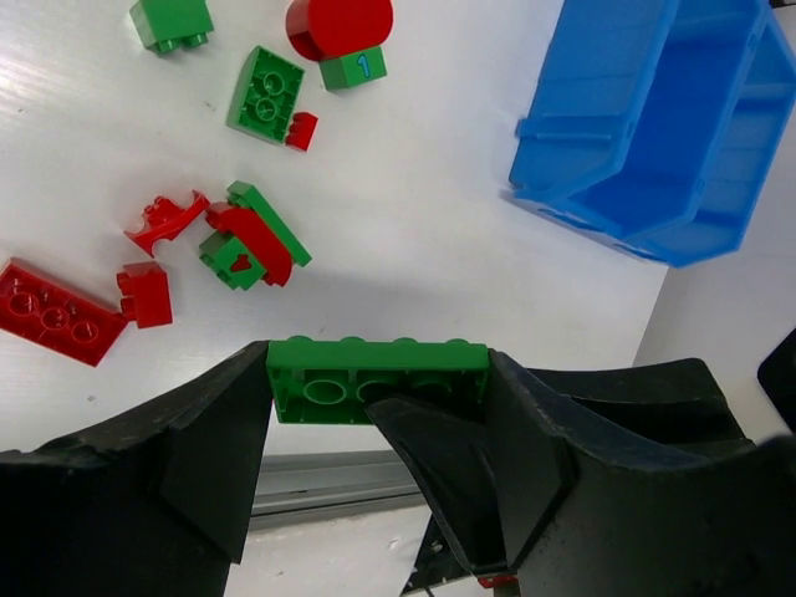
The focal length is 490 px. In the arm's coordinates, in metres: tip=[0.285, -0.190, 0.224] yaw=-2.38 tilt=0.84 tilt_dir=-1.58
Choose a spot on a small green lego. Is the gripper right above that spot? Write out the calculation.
Small green lego: at (167, 24)
Going straight down, the gripper lands at: (378, 357)
Offset right in the image ≈ -0.003 m
Offset up in the image ≈ 0.119 m
Image right, in the arm's axes = (cos(yaw), sin(yaw)) = (cos(-2.38), sin(-2.38)) = (-0.724, -0.690)
Image up, in the arm's axes = (-sin(yaw), cos(yaw)) = (0.690, -0.724)
Move = offset right × image right + offset up × image up = -0.003 × (-0.724, -0.690) + 0.119 × (0.690, -0.724) = (0.084, -0.084) m
Goal = tip + move = (0.285, -0.190) + (0.084, -0.084) = (0.369, -0.274) m
Distance to move = √(0.084² + (-0.084)²) = 0.119 m
Lined up (within 0.02 m)? 0.119 ≥ 0.02, so no
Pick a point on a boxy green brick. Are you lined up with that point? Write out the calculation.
Boxy green brick: at (355, 69)
Going straight down, the gripper lands at: (378, 357)
Offset right in the image ≈ 0.108 m, ignoring height (the point only appears left of the landing spot because of the viewpoint)
Offset up in the image ≈ 0.107 m
Image right, in the arm's axes = (cos(yaw), sin(yaw)) = (cos(-2.38), sin(-2.38)) = (-0.724, -0.690)
Image up, in the arm's axes = (-sin(yaw), cos(yaw)) = (0.690, -0.724)
Move = offset right × image right + offset up × image up = 0.108 × (-0.724, -0.690) + 0.107 × (0.690, -0.724) = (-0.004, -0.152) m
Goal = tip + move = (0.285, -0.190) + (-0.004, -0.152) = (0.281, -0.342) m
Distance to move = √((-0.004)² + (-0.152)²) = 0.152 m
Lined up (within 0.02 m)? 0.152 ≥ 0.02, so no
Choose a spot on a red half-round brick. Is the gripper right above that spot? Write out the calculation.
Red half-round brick: at (327, 30)
Going straight down, the gripper lands at: (378, 357)
Offset right in the image ≈ 0.088 m, ignoring height (the point only appears left of the landing spot because of the viewpoint)
Offset up in the image ≈ 0.127 m
Image right, in the arm's axes = (cos(yaw), sin(yaw)) = (cos(-2.38), sin(-2.38)) = (-0.724, -0.690)
Image up, in the arm's axes = (-sin(yaw), cos(yaw)) = (0.690, -0.724)
Move = offset right × image right + offset up × image up = 0.088 × (-0.724, -0.690) + 0.127 × (0.690, -0.724) = (0.024, -0.153) m
Goal = tip + move = (0.285, -0.190) + (0.024, -0.153) = (0.309, -0.343) m
Distance to move = √(0.024² + (-0.153)²) = 0.155 m
Lined up (within 0.02 m)? 0.155 ≥ 0.02, so no
